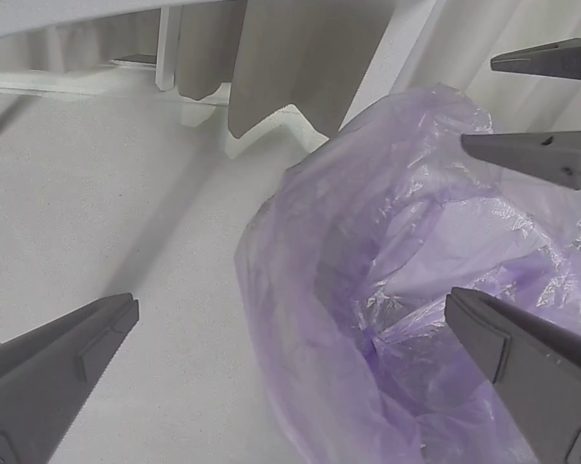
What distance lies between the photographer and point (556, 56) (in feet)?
0.538

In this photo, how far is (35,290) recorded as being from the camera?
1.086 feet

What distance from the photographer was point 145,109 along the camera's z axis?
1.659ft

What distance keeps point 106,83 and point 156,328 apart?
43.1 centimetres

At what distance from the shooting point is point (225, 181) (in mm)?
485

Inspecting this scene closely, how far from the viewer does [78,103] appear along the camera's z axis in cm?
46.7

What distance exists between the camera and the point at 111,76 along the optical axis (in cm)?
51.4

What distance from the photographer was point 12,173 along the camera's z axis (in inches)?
14.88

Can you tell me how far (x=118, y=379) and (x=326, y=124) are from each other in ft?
1.519

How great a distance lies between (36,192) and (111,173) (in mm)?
106

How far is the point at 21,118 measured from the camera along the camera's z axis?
1.370ft

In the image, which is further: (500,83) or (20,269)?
(500,83)

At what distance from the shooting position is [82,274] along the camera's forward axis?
0.358 m

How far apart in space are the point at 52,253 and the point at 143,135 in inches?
8.88

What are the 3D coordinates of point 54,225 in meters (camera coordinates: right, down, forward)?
(-0.293, 0.008, 0.371)

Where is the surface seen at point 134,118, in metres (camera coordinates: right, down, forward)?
(-0.254, -0.173, 0.488)

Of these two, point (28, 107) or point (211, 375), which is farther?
point (28, 107)

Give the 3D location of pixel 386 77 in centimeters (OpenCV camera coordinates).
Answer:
(7.6, -11.7, 23.6)

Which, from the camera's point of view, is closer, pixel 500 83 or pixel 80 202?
pixel 80 202

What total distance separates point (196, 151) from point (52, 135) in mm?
227

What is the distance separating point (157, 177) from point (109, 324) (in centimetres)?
40.5
